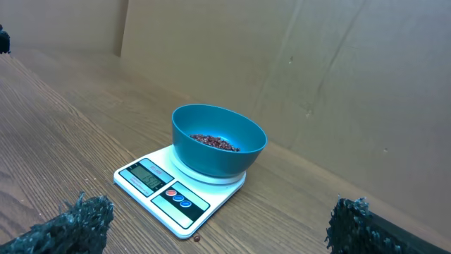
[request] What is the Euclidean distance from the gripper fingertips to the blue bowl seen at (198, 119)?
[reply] Something like 37.1 centimeters.
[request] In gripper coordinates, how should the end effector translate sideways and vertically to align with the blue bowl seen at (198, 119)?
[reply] You'd move 5.3 centimeters left and 10.8 centimeters down.
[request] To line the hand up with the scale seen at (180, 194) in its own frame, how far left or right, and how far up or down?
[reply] It's 6.5 centimeters left and 16.2 centimeters down.
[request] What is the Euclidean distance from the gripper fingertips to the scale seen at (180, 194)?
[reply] Something like 26.1 centimeters.
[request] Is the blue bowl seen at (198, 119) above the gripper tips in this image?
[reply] Yes.
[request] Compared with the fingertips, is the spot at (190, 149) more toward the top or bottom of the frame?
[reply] The spot at (190, 149) is closer to the top edge than the fingertips.
